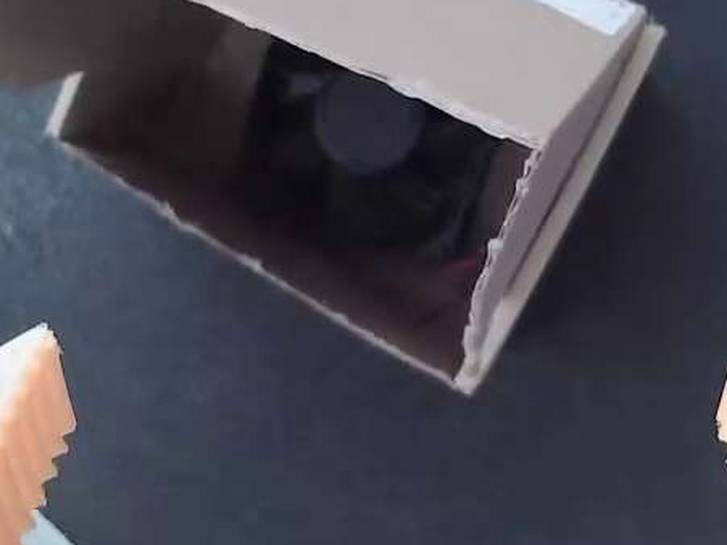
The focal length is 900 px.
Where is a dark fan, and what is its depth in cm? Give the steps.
Location: (379, 171)
Endpoints: (251, 120), (471, 212)
Span in the image = √((471 - 251)² + (212 - 120)²) = 238 px
Actual span ≈ 9.5 cm
Depth = focal length · actual span / span in the image = 900 · 9.5 / 238 = 35.9 cm
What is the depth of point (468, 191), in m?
0.338
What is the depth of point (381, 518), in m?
0.371
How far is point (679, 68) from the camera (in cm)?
33.6
